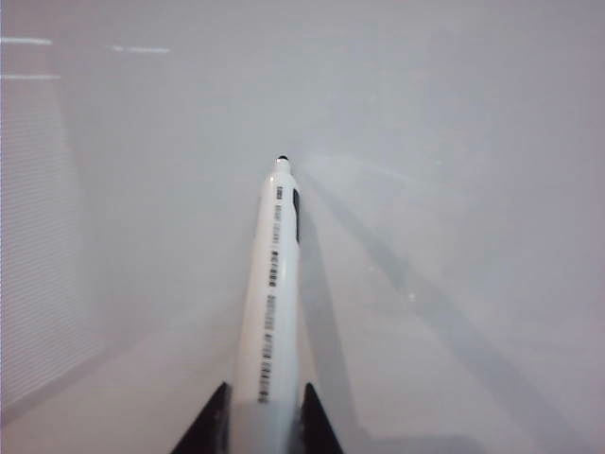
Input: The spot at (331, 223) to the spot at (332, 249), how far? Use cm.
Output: 1.1 cm
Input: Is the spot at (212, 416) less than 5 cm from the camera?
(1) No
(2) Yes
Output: 1
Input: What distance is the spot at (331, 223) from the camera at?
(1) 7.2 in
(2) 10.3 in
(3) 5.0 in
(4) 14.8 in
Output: 1
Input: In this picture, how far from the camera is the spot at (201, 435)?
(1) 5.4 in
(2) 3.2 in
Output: 2
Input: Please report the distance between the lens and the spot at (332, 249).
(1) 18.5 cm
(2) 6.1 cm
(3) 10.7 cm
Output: 1
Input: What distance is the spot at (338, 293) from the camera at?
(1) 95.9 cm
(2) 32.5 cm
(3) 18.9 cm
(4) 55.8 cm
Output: 3
